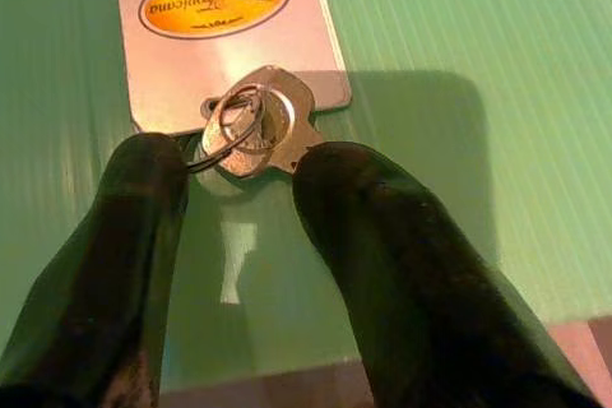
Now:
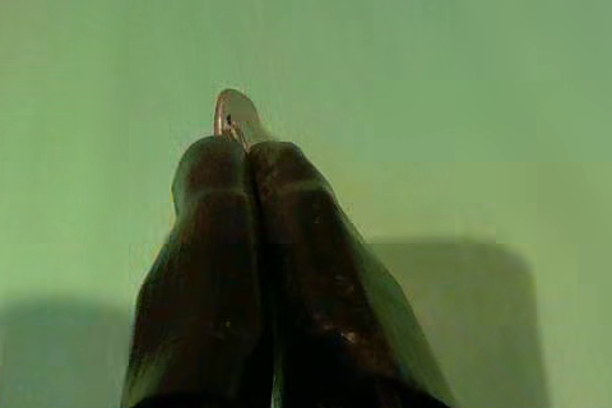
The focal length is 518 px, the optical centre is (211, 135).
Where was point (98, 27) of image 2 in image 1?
out of view
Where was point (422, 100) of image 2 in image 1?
out of view
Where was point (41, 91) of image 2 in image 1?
out of view
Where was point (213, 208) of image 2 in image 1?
on the gripper
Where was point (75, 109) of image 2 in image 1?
out of view
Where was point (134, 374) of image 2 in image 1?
on the gripper
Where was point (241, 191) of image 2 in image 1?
on the gripper
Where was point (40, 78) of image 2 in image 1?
out of view
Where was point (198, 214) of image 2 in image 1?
on the gripper
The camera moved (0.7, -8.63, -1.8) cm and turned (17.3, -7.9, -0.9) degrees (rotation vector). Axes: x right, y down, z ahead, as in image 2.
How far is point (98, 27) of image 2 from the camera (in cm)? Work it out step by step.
Match in image 1: out of view, so can't triangulate
Depth by eye ≈ 29.6 cm
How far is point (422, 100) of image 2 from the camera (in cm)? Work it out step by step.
Match in image 1: out of view, so can't triangulate
Depth by eye ≈ 19.8 cm
